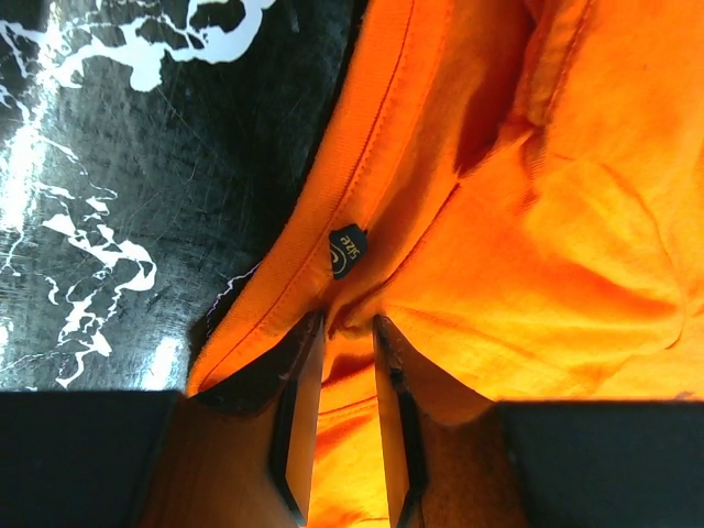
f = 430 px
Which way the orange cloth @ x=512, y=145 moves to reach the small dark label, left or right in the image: left.
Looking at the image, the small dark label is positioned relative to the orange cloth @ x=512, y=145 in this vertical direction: down.
